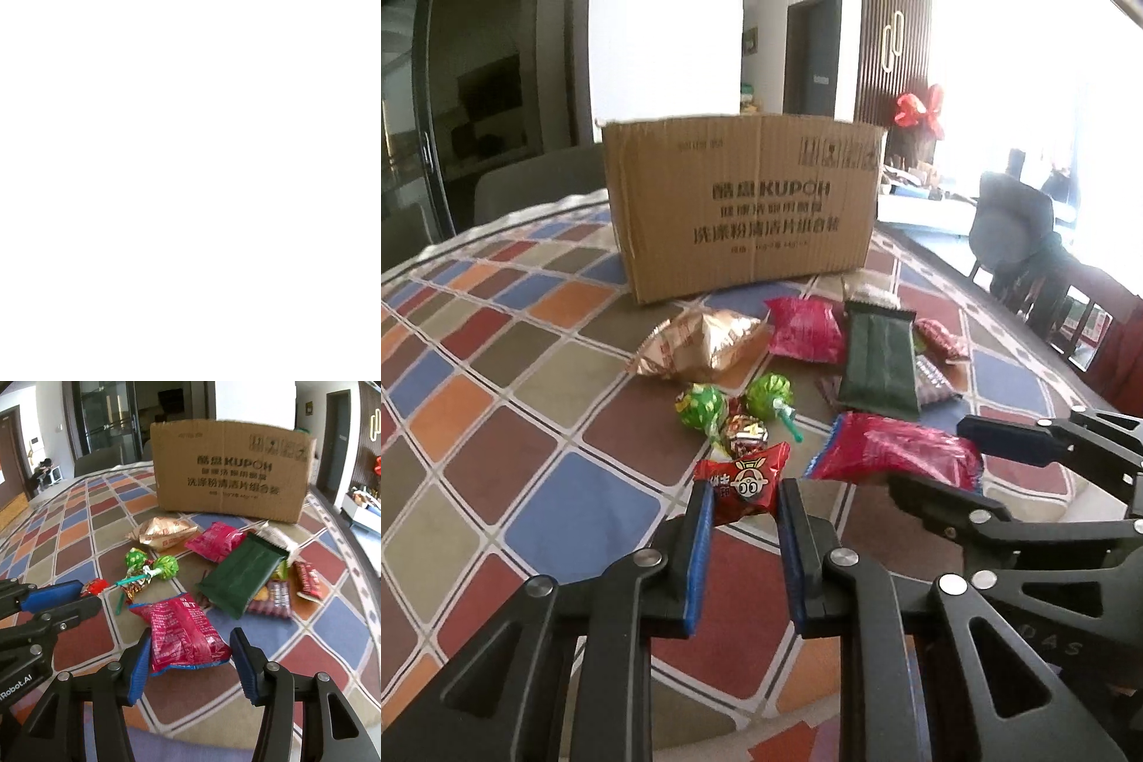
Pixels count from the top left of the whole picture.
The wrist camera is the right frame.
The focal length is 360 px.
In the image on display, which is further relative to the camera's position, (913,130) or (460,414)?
(913,130)

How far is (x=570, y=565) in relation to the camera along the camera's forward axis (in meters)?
0.13

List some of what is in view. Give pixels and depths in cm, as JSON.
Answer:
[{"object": "pink bag", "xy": [804, 328], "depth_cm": 23.0}, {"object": "foil candy", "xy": [746, 432], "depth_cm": 17.6}, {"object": "chequered tablecloth", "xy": [456, 411], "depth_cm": 19.2}, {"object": "dark green packet", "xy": [878, 364], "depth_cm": 21.1}, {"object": "gold bag", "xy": [702, 347], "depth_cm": 19.7}, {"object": "small red candy", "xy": [746, 483], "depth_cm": 11.4}]

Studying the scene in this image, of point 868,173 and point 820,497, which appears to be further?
point 868,173

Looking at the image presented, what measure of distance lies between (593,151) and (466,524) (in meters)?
0.77

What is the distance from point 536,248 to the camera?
399mm

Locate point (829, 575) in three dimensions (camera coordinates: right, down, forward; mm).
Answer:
(15, 43, 71)

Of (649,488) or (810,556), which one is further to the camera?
(649,488)

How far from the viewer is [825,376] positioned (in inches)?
9.19

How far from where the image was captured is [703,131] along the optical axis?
0.20m

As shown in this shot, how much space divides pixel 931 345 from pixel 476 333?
0.40 meters

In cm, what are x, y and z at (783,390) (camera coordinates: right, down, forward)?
(1.2, 0.5, 19.5)

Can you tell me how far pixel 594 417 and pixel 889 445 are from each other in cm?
16.5

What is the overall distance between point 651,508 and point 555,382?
121 mm

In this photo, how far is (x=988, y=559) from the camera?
8.5 centimetres

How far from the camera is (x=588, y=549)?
0.14 meters

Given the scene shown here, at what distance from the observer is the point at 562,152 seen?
1.906 feet

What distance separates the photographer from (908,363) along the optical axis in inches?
8.41
